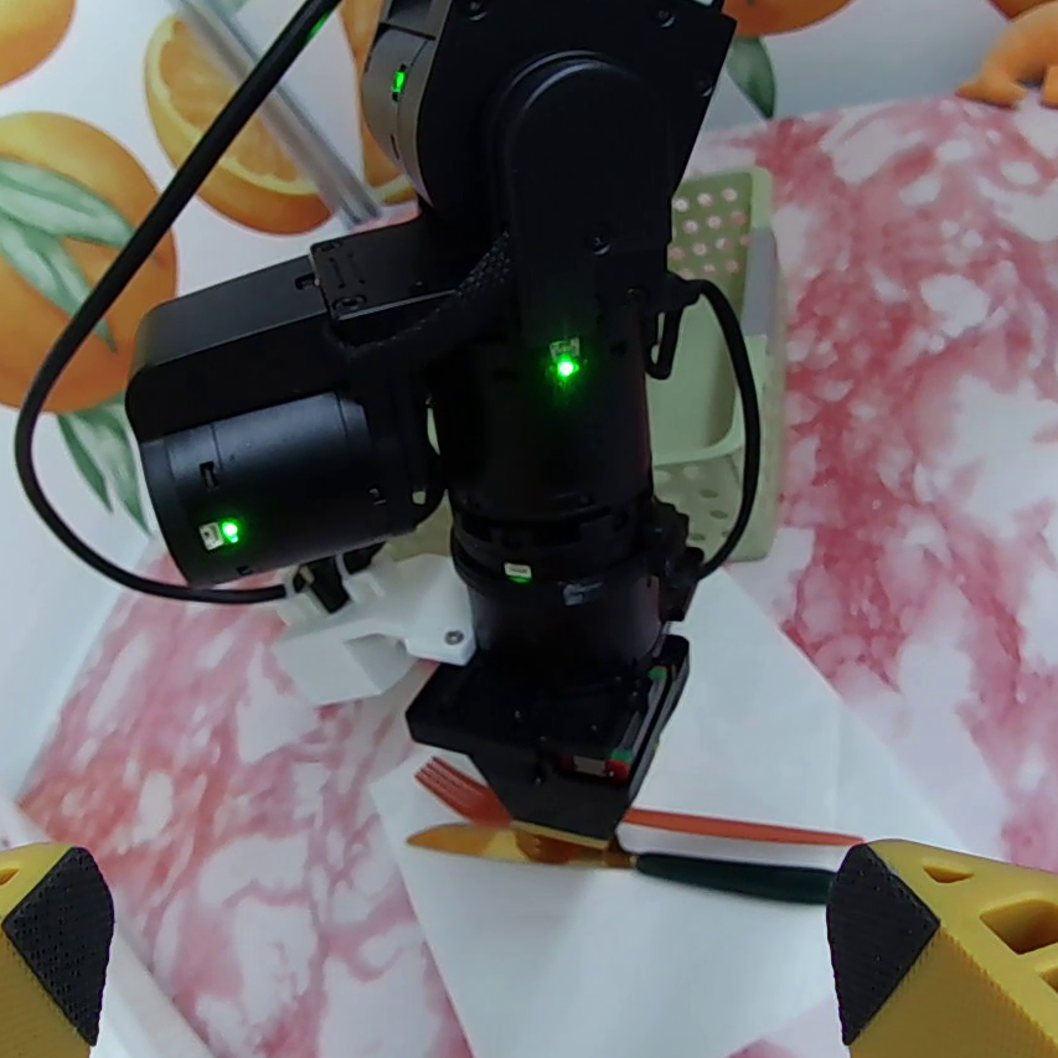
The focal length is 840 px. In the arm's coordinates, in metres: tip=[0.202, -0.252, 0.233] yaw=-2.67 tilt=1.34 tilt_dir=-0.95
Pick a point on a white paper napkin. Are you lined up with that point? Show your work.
White paper napkin: at (598, 989)
Where the gripper would land if it went straight down: (779, 1027)
Offset right in the picture ≈ -0.066 m
Offset up in the picture ≈ 0.034 m
Picture right, in the arm's axes = (cos(yaw), sin(yaw)) = (cos(-2.67), sin(-2.67)) = (-0.891, -0.454)
Picture up, in the arm's axes = (-sin(yaw), cos(yaw)) = (0.454, -0.891)
Move = offset right · picture right + offset up · picture up = -0.066 · (-0.891, -0.454) + 0.034 · (0.454, -0.891) = (0.074, 0.000) m
New position = tip + move = (0.202, -0.252) + (0.074, 0.000) = (0.276, -0.252) m
Length of the move = √(0.074² + 0.000²) = 0.074 m
Lined up (within 0.02 m)? 0.074 ≥ 0.02, so no
